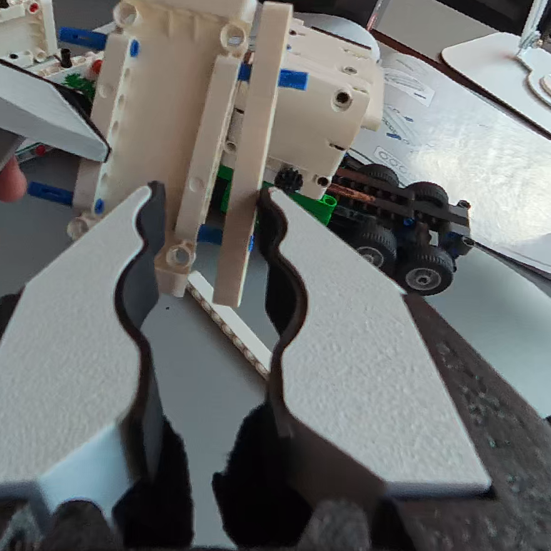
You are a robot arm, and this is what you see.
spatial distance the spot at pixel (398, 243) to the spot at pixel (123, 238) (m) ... 0.21
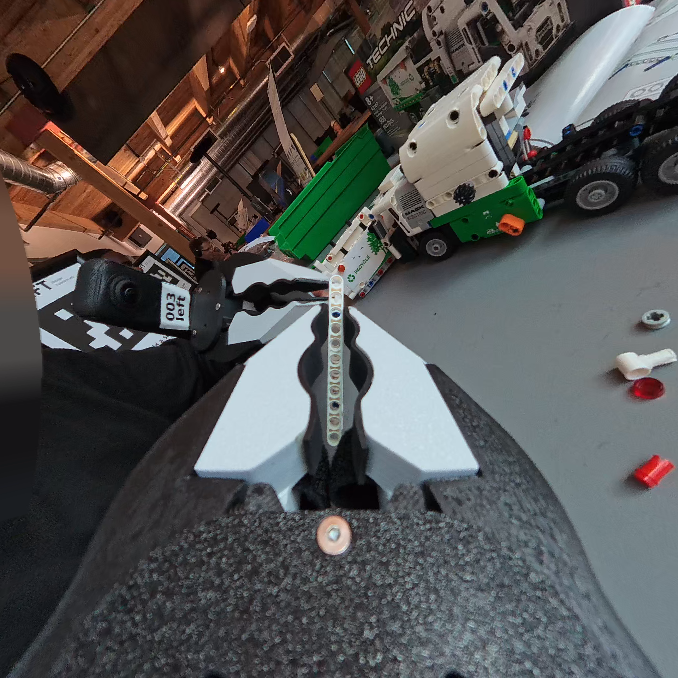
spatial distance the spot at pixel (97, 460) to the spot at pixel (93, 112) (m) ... 4.39
